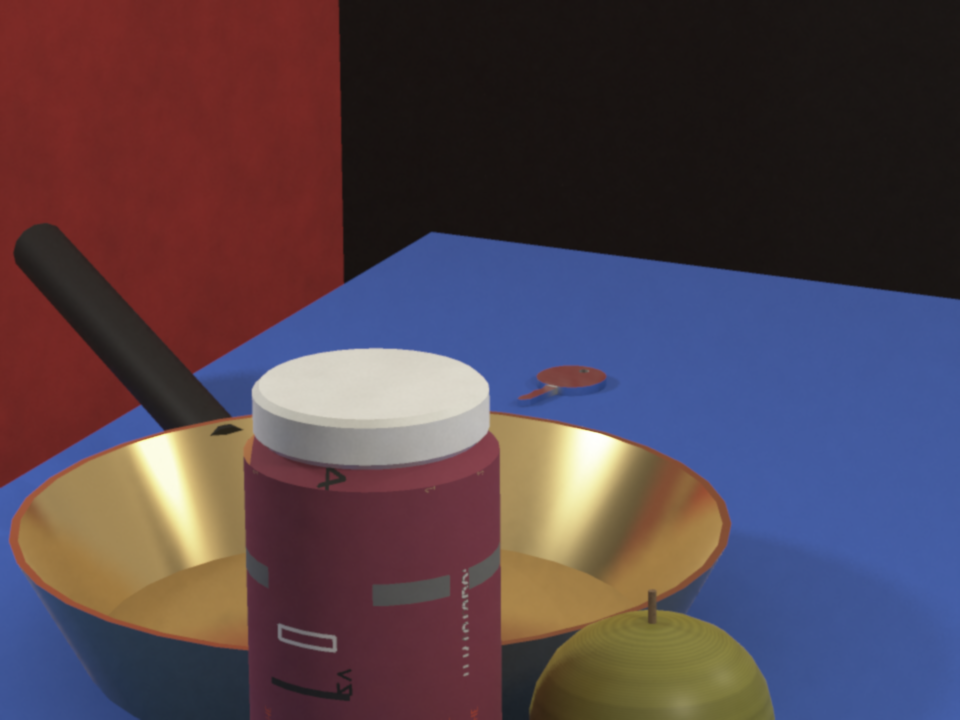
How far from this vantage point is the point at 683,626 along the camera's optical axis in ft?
4.374

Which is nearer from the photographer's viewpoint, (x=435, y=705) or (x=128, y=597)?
(x=435, y=705)

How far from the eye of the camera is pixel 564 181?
3540mm

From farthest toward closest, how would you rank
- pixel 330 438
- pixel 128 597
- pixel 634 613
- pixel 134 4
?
pixel 134 4 > pixel 128 597 > pixel 634 613 > pixel 330 438

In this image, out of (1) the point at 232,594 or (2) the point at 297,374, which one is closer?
(2) the point at 297,374

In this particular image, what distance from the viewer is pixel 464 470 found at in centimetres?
127.2

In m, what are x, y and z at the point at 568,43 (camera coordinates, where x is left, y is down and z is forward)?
(-0.069, -0.248, 3.503)

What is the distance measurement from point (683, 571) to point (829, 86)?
6.398 ft

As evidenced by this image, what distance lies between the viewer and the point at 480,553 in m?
1.283

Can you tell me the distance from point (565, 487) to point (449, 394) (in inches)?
11.72

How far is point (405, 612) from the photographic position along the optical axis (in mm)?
1272

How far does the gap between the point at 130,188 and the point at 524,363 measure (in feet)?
2.148

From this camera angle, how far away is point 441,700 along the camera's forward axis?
1.285 meters

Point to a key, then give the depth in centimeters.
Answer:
(565, 383), 175.3 centimeters

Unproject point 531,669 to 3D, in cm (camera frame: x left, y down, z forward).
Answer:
(-1.6, 9.7, 139.6)

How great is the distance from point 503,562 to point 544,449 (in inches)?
1.75

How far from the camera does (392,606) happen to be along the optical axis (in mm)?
1270

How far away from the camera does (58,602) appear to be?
4.676ft
